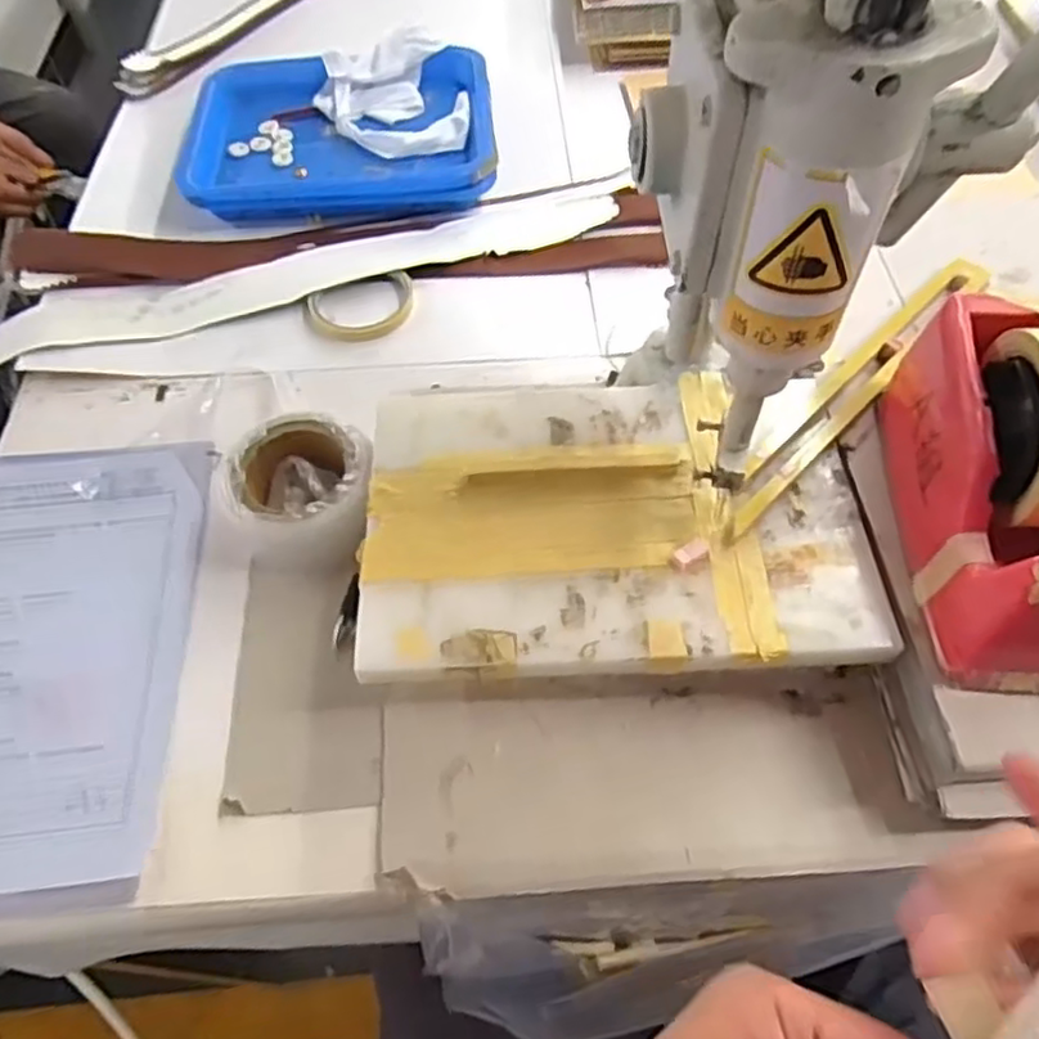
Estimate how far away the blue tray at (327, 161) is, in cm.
76.3
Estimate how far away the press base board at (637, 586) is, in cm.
48.7
